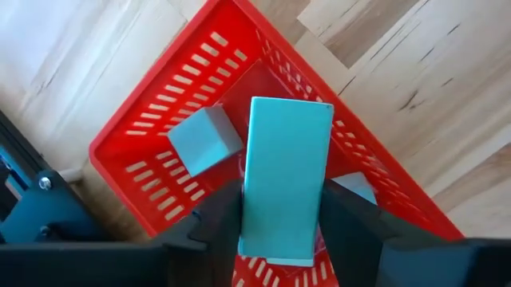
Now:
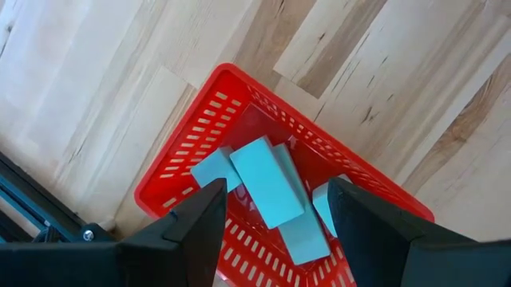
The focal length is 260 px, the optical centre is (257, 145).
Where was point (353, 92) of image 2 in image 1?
[398, 66]
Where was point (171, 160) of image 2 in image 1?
[142, 114]
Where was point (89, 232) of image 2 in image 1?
[46, 180]
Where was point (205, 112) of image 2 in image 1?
[195, 57]
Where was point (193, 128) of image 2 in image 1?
[176, 77]
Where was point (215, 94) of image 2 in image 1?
[211, 34]
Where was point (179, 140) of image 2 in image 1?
[154, 89]
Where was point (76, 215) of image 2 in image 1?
[41, 157]
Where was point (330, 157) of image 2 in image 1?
[347, 147]
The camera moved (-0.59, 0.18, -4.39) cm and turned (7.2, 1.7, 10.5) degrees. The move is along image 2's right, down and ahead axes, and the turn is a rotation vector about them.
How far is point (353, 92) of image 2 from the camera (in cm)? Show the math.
Same point in image 1: (398, 66)
Lens distortion: small
Corrected for the turn = (398, 66) rotated by (-7.2, -1.7, -10.5) degrees = (371, 79)
Disparity in x = 371 − 353 = 18 px
Pixels from centre = 371 − 257 = 114 px
Depth = (focal length × move right − pixels from centre × move ahead) / disparity = (260 × (-0.59) − 114 × (-4.39)) / 18 = (-153.4 − (-500.46)) / 18 = 347.06 / 18 = 19.3 cm
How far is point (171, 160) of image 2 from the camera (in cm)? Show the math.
Same point in image 1: (142, 114)
Lens distortion: small
Corrected for the turn = (142, 114) rotated by (-7.2, -1.7, -10.5) degrees = (132, 169)
Disparity in x = 132 − 171 = -39 px
Pixels from centre = 132 − 257 = -125 px
Depth = (focal length × move right − pixels from centre × move ahead) / disparity = (260 × (-0.59) − (-125) × (-4.39)) / (-39) = (-153.4 − 548.75) / (-39) = -702.15 / (-39) = 18.0 cm
